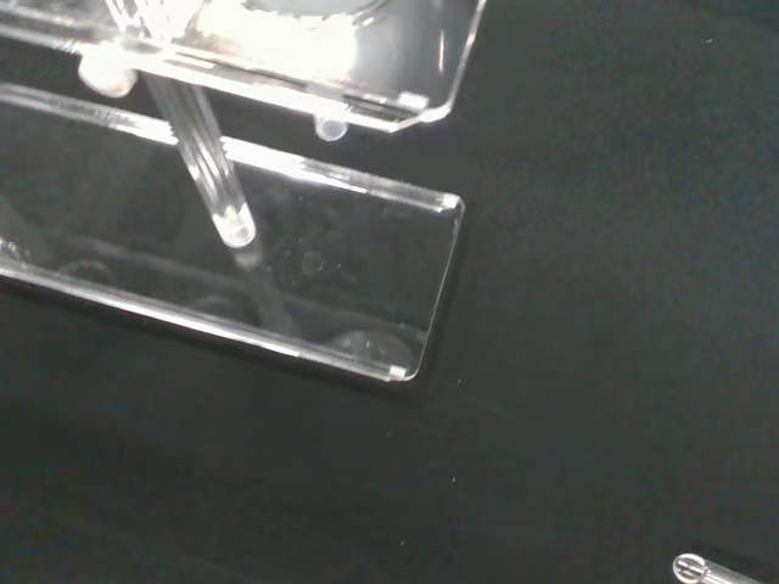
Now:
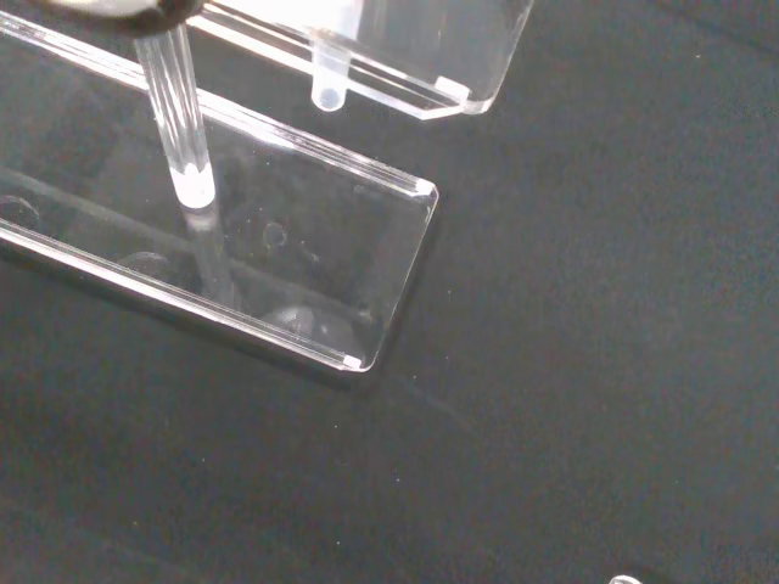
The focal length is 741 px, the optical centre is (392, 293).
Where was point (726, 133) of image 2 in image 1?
[747, 110]
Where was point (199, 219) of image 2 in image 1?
[245, 257]
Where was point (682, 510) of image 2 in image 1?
[742, 485]
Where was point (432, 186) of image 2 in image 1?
[458, 199]
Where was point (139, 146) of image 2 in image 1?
[187, 199]
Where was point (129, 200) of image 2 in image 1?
[182, 247]
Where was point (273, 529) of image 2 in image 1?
[339, 536]
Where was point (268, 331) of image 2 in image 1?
[316, 352]
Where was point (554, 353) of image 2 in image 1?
[594, 344]
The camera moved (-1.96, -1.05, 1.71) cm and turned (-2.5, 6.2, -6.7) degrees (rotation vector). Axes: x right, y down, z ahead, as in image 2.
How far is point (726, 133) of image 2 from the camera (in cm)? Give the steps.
In image 1: (747, 110)
Lens distortion: small
Corrected for the turn = (747, 110) rotated by (2.5, -6.2, 6.7) degrees = (676, 121)
Disparity in x = 676 - 726 = -50 px
Pixels from centre = 676 - 392 = 284 px
Depth = (focal length * move right - pixels from centre * move ahead) / disparity = (741 * (-1.96) - 284 * 1.71) / (-50) = (-1452.36 - 485.64) / (-50) = -1938 / (-50) = 38.8 cm
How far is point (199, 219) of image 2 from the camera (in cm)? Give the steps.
In image 1: (245, 257)
Lens distortion: small
Corrected for the turn = (245, 257) rotated by (2.5, -6.2, 6.7) degrees = (166, 201)
Disparity in x = 166 - 199 = -33 px
Pixels from centre = 166 - 392 = -226 px
Depth = (focal length * move right - pixels from centre * move ahead) / disparity = (741 * (-1.96) - (-226) * 1.71) / (-33) = (-1452.36 - (-386.46)) / (-33) = -1065.9 / (-33) = 32.3 cm
